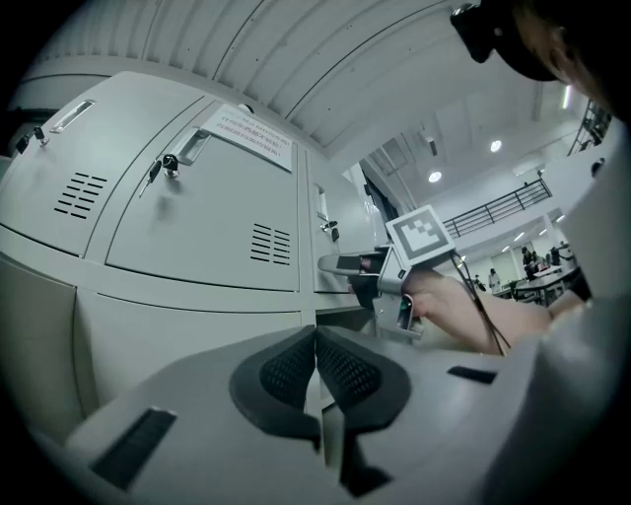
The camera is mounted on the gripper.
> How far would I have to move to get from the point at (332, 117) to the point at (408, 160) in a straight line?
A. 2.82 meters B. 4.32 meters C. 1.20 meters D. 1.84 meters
B. 4.32 meters
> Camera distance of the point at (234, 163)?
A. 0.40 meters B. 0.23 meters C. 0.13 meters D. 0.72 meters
B. 0.23 meters
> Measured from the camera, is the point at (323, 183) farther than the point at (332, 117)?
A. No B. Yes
A. No
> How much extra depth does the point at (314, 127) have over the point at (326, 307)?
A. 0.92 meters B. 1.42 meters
A. 0.92 meters
